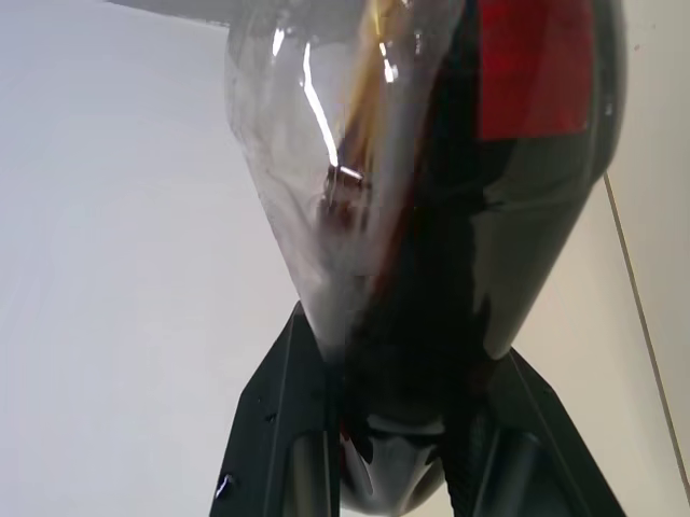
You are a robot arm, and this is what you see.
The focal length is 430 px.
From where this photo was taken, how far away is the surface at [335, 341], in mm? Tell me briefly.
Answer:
Maybe 65 mm.
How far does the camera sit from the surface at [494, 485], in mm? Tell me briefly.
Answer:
63 mm or so.
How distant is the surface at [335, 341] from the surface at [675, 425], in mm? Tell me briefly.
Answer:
About 225 mm, straight-line.
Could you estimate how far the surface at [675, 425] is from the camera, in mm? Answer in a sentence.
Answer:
It's roughly 204 mm from the lens.
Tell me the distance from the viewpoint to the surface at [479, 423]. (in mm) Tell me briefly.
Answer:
Estimated at 65 mm.
